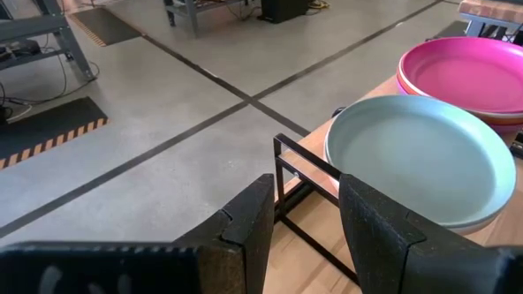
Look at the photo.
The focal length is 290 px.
### From fingertips to the plate at (x=407, y=142), what's the distance?
1. 258 millimeters
2. 528 millimeters
1.

